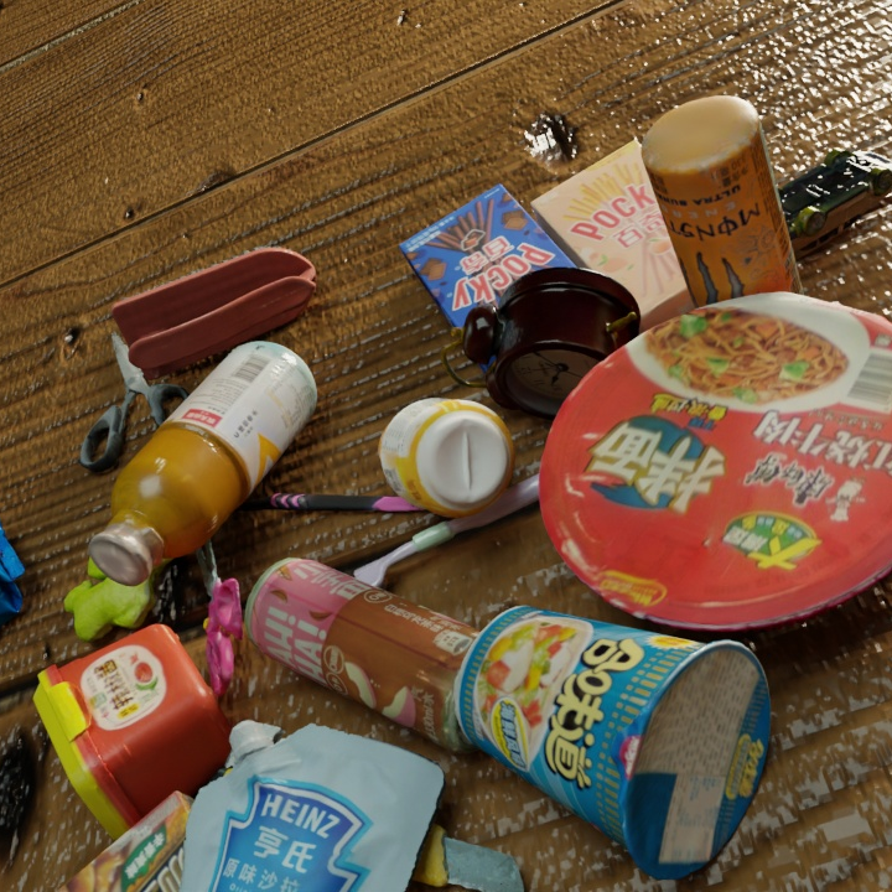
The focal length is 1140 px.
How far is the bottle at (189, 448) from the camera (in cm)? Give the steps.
Edges: (298, 355), (104, 574)
Physical size ≈ 17.7 cm
Size in the image = √((298 - 104)² + (574 - 355)²) = 293 px
Depth = focal length × physical size / size in the image = 1140 × 17.7 / 293 = 68.9 cm
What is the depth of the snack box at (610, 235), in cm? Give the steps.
Edges: (582, 170), (670, 318)
Physical size ≈ 10.9 cm
Size in the image = √((670 - 582)² + (318 - 170)²) = 172 px
Depth = focal length × physical size / size in the image = 1140 × 10.9 / 172 = 72.2 cm
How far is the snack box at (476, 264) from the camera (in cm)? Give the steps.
Edges: (427, 290), (539, 222)
Physical size ≈ 8.6 cm
Size in the image = √((539 - 427)² + (290 - 222)²) = 131 px
Depth = focal length × physical size / size in the image = 1140 × 8.6 / 131 = 74.8 cm
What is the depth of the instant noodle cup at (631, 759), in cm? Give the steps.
Edges: (489, 621), (746, 811)
Physical size ≈ 13.7 cm
Size in the image = √((746 - 489)² + (811 - 621)²) = 320 px
Depth = focal length × physical size / size in the image = 1140 × 13.7 / 320 = 48.8 cm
